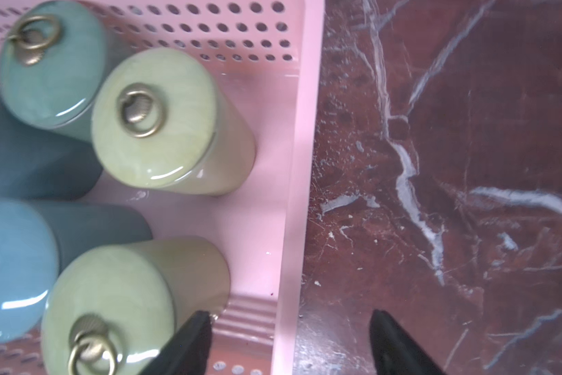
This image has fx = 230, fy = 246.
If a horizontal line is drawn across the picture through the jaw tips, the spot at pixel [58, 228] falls above it.
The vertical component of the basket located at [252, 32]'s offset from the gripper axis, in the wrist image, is 10.9 cm up.
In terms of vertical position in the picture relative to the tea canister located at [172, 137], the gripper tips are further down.
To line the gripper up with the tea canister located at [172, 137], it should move 6.4 cm to the left and 5.6 cm up.
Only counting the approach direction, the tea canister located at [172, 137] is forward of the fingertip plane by 6.0 cm.
